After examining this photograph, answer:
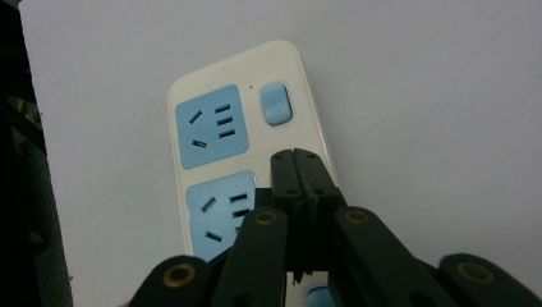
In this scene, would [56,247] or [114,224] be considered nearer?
[114,224]

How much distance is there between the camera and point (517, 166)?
0.114 metres

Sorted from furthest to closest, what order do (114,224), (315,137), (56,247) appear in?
1. (56,247)
2. (114,224)
3. (315,137)

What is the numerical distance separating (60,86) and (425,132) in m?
0.248

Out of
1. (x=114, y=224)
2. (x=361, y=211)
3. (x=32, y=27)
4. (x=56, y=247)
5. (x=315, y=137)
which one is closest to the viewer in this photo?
(x=361, y=211)

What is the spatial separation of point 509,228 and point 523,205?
0.43 inches

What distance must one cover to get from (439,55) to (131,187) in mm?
184

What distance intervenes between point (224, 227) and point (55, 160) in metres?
0.157

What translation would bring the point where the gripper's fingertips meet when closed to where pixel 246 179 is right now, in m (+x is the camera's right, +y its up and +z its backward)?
(-0.020, -0.003, -0.003)

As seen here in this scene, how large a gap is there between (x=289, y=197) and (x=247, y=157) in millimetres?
47

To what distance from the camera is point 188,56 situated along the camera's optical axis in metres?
0.177

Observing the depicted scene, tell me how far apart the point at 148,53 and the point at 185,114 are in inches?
3.37

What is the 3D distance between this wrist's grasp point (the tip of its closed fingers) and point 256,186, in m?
0.017

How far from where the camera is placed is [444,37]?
0.133m

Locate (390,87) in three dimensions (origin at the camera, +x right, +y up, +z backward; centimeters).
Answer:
(5.8, 3.2, -13.5)

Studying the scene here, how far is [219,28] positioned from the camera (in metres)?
0.174

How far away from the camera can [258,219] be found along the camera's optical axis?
0.070 meters

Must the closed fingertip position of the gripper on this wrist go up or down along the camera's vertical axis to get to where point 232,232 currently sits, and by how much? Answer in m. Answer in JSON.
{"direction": "down", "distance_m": 0.025}

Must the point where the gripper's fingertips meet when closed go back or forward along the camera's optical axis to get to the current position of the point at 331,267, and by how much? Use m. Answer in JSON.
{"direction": "back", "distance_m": 0.038}

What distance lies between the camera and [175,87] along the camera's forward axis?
139 millimetres

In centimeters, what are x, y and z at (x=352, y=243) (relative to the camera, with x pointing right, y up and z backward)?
(1.8, -2.0, -6.1)

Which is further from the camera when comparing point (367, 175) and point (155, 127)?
point (155, 127)

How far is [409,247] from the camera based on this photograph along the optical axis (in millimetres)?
120

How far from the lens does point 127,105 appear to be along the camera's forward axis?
7.25 inches

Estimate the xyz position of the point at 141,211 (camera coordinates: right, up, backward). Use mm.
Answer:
(-77, -34, -164)

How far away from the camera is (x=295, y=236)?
0.076m

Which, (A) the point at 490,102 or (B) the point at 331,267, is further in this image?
(A) the point at 490,102
